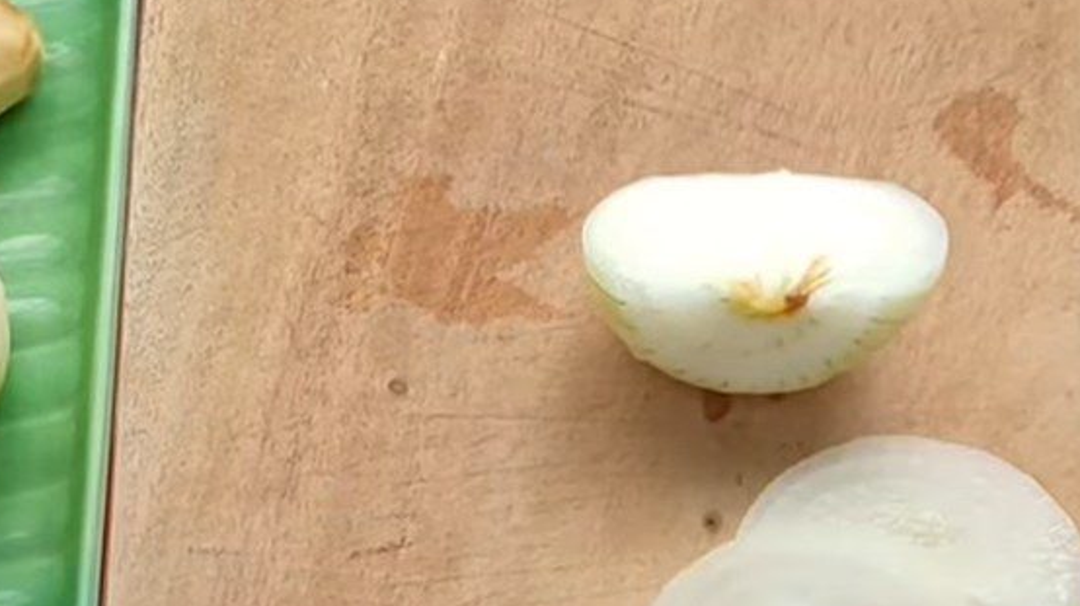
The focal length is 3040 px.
How long would the onion half with core at column 761, row 273 be if I held it up to a ruler? Use centimetres.
That's around 8.0 centimeters.
